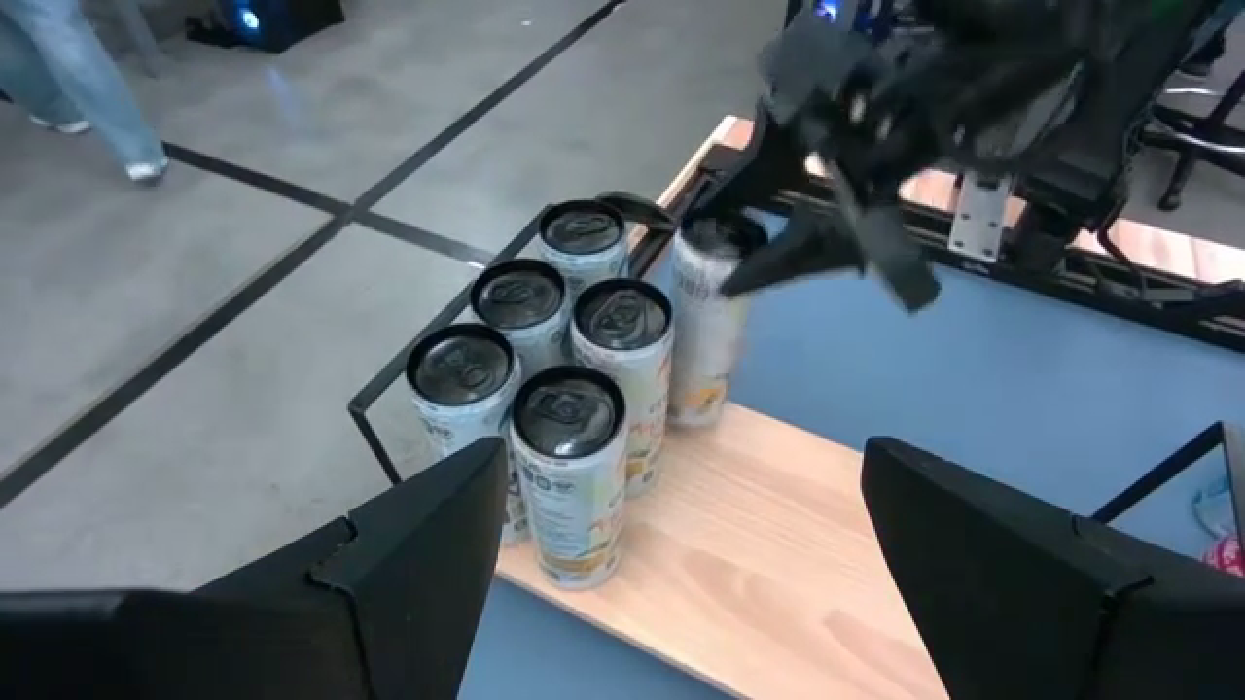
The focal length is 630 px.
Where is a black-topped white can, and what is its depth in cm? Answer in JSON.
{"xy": [520, 300], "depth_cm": 36.3}
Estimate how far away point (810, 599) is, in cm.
40.7
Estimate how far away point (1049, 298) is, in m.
0.68
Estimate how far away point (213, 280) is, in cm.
191.5
